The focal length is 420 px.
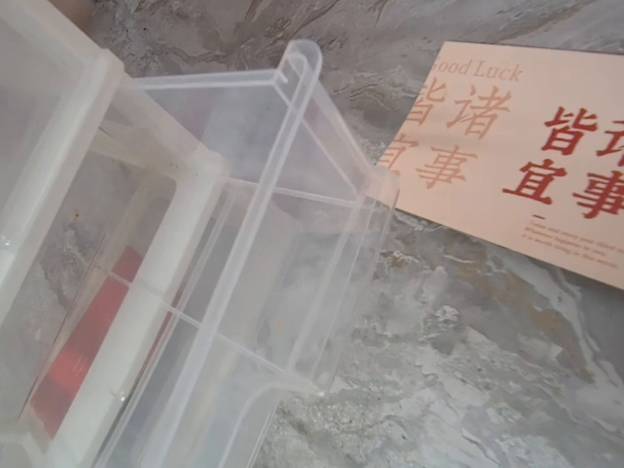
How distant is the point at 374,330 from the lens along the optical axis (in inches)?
8.38

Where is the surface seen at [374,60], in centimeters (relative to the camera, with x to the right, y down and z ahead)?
(3.7, -10.0, 28.5)

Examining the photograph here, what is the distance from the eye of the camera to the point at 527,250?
0.625 ft

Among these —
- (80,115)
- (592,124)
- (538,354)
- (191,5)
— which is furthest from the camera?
(191,5)

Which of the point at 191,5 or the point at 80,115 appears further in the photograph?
the point at 191,5

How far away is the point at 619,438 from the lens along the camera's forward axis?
0.153 m

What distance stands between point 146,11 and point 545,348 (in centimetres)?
53.2

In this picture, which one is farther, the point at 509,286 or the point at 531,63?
the point at 531,63

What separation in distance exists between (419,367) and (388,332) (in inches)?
0.86

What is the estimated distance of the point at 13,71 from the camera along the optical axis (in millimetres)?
146

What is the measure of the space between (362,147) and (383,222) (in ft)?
0.177

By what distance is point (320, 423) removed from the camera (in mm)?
207

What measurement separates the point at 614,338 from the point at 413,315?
0.075m

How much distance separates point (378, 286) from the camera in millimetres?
221

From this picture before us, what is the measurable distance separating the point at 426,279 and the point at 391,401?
0.186 feet

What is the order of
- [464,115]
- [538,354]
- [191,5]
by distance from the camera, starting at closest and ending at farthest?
[538,354], [464,115], [191,5]

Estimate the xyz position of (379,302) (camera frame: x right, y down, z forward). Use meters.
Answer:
(0.033, 0.034, 0.218)

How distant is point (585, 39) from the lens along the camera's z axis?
0.720ft

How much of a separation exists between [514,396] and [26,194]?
0.202 meters

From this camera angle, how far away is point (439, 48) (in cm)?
26.3

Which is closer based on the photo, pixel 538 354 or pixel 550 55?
pixel 538 354

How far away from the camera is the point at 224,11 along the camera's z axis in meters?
0.412

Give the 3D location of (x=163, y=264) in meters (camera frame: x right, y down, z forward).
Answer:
(-0.074, 0.015, 0.200)
